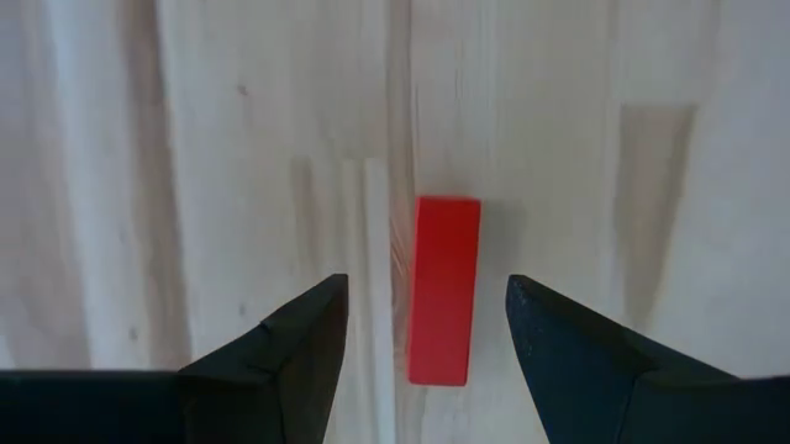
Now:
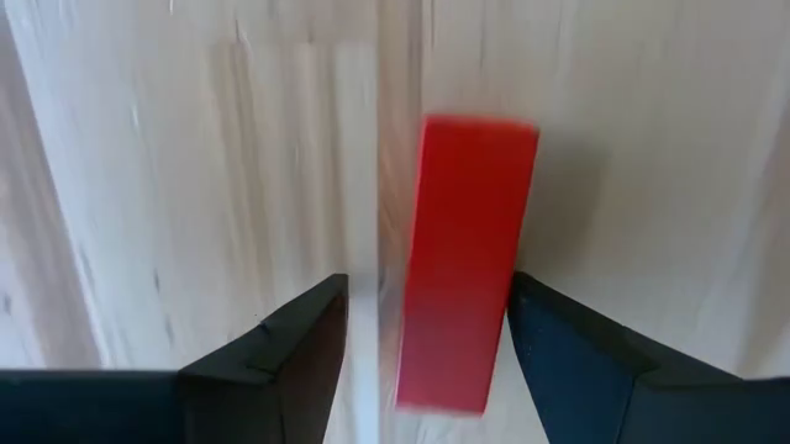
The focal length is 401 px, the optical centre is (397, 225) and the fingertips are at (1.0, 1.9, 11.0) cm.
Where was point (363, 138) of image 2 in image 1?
[380, 209]
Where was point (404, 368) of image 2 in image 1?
[411, 359]
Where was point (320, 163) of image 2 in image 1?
[354, 224]
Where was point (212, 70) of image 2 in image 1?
[291, 174]
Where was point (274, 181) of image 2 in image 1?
[325, 236]
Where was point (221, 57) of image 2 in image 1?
[297, 166]
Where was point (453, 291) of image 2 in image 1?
[441, 297]
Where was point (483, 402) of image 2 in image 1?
[464, 379]
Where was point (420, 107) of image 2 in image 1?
[413, 191]
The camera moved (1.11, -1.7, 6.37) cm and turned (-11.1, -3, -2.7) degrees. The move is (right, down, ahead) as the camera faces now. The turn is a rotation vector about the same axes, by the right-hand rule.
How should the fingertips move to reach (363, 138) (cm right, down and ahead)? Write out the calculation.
In image 1: (380, 209)
Lens distortion: small
With the camera's turn undone = (380, 209) rotated by (11.1, 3, 2.7) degrees = (404, 129)
Shift in x = 404 - 363 = 41 px
Pixels from centre = 404 - 397 = 7 px
Depth = (focal length * move right - pixels from centre * move ahead) / shift = (401 * 1.11 - 7 * 6.37) / 41 = (445.11 - 44.59) / 41 = 400.52 / 41 = 9.8 cm
Right of the camera = (x - centre x) * depth / focal length = (363 - 397) * 9.8 / 401 = -0.8 cm
Down from the camera = (y - centre y) * depth / focal length = (138 - 225) * 9.8 / 401 = -2.1 cm
From the fingertips = (right, down, depth) - fingertips = (-0.8, -2.1, 9.8) - (1.0, 1.9, 11.0) = (-1.8, -4.0, -1.2) cm
Between the fingers? no
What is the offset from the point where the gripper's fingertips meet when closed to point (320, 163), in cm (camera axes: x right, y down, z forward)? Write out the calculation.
In image 1: (354, 224)
Lens distortion: small
With the camera's turn undone = (354, 224) rotated by (11.1, 3, 2.7) degrees = (377, 144)
Shift in x = 377 - 320 = 57 px
Pixels from centre = 377 - 397 = -20 px
Depth = (focal length * move right - pixels from centre * move ahead) / shift = (401 * 1.11 - (-20) * 6.37) / 57 = (445.11 - (-127.4)) / 57 = 572.51 / 57 = 10.0 cm
Right of the camera = (x - centre x) * depth / focal length = (320 - 397) * 10.0 / 401 = -1.9 cm
Down from the camera = (y - centre y) * depth / focal length = (163 - 225) * 10.0 / 401 = -1.5 cm
From the fingertips = (right, down, depth) - fingertips = (-1.9, -1.5, 10.0) - (1.0, 1.9, 11.0) = (-2.9, -3.4, -1.0) cm
Between the fingers? no
